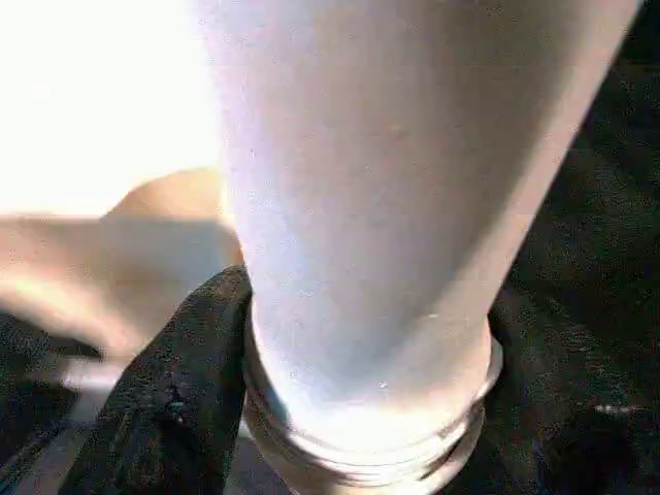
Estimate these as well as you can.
Tell me the distance from the viewpoint to point (389, 472). I need it in cm.
8.0 cm
Is point (119, 432) set back farther from the camera than point (330, 444)? True or false?
false
Please tell me the depth of point (173, 441) as seen from the camera. I need it in cm.
6.3 cm
depth of point (658, 344) relative to point (123, 428), how much more
I need it in cm.
9.2 cm
Tell me the distance from the viewpoint to the threaded collar located at (361, 454). I need it in cm.
7.9 cm
What distance separates point (397, 447) from the camera? I need it in cm.
7.9 cm
How far does the threaded collar located at (361, 454) sit from point (658, 344)? I need it in cm.
13.7 cm
